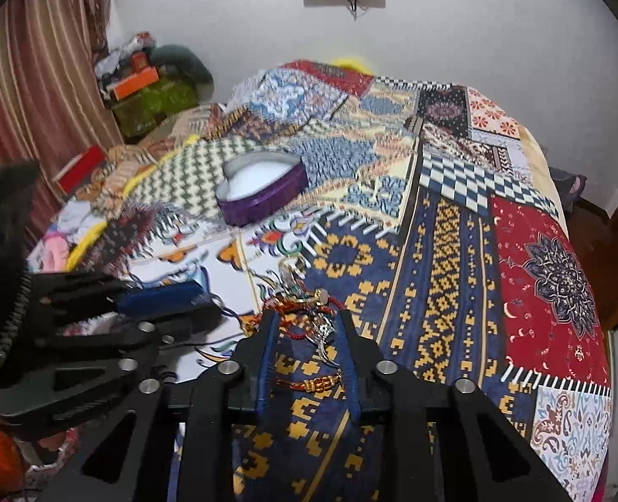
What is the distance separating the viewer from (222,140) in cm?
39.4

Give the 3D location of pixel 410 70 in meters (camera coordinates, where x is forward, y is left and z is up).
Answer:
(1.024, -0.522, 0.919)

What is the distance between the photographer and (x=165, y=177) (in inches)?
13.61

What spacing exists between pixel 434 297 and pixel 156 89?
66.13 inches

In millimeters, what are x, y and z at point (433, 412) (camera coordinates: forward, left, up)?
(62, -38, -49)

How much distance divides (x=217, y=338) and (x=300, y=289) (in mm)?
60

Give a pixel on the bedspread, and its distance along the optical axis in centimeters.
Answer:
(459,270), 17.2 centimeters

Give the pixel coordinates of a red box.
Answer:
(81, 167)

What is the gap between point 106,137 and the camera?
123.7 centimetres

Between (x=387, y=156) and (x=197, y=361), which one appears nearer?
(x=197, y=361)

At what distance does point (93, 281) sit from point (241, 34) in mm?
1606

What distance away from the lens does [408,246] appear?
0.619 feet

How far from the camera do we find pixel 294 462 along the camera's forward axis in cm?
7.7

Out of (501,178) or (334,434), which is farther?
(501,178)

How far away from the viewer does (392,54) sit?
0.989m

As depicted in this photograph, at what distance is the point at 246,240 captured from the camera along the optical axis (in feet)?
0.654

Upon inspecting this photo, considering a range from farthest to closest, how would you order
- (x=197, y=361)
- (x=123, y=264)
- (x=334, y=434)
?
(x=123, y=264) > (x=197, y=361) > (x=334, y=434)

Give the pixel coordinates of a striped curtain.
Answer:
[36, 80]

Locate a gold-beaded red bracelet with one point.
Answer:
[323,383]

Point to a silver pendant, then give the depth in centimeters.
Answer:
[325,339], 13.5 centimeters

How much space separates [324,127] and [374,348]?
47.6 cm

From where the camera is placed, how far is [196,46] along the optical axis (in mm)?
1171
